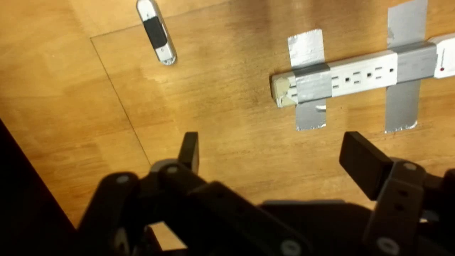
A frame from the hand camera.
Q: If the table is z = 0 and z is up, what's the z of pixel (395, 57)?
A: Approx. 0.9 in.
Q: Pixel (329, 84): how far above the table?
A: Approx. 1.0 in.
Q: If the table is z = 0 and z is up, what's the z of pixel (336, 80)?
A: Approx. 1.0 in.
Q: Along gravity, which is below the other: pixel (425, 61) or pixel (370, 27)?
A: Pixel (370, 27).
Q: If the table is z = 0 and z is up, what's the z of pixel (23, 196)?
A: Approx. 1.5 in.
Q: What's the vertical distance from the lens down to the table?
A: Approx. 15.4 in.
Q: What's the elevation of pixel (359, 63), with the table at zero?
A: Approx. 0.9 in.
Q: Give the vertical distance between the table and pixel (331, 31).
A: Approx. 0.0 in.
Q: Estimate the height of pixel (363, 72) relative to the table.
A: Approx. 0.9 in.
